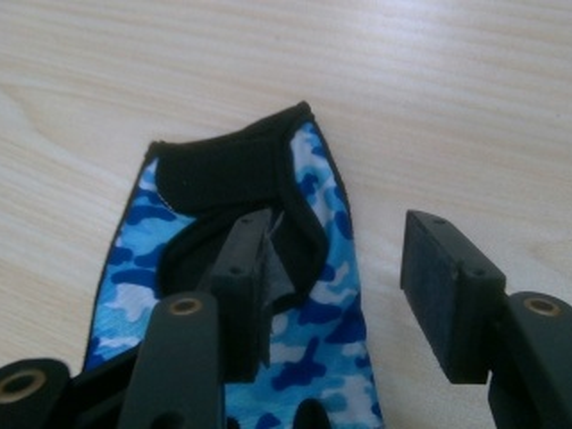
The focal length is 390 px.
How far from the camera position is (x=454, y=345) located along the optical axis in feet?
0.24

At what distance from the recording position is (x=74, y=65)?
0.612 feet

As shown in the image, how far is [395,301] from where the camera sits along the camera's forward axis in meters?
0.13

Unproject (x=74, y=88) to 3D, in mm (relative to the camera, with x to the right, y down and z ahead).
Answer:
(-96, -58, 181)

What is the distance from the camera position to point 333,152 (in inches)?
5.94

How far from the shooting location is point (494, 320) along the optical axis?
0.07 metres

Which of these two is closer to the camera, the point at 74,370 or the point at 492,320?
the point at 492,320

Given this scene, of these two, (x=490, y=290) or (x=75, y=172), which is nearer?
(x=490, y=290)

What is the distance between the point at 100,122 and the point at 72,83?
3.0 centimetres

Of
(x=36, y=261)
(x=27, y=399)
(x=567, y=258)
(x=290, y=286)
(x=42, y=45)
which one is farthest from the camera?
(x=42, y=45)

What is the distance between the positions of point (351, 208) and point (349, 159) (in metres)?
0.02

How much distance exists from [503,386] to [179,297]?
0.193ft

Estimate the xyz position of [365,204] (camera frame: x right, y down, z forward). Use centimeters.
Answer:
(2.9, -0.4, 14.1)

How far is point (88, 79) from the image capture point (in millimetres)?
182

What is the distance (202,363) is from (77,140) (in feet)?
0.48

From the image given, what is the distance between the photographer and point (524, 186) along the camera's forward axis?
13.6cm

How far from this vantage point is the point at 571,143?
14.0 centimetres

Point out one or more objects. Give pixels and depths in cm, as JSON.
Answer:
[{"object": "blue camouflage glove", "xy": [329, 310], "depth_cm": 11.3}]
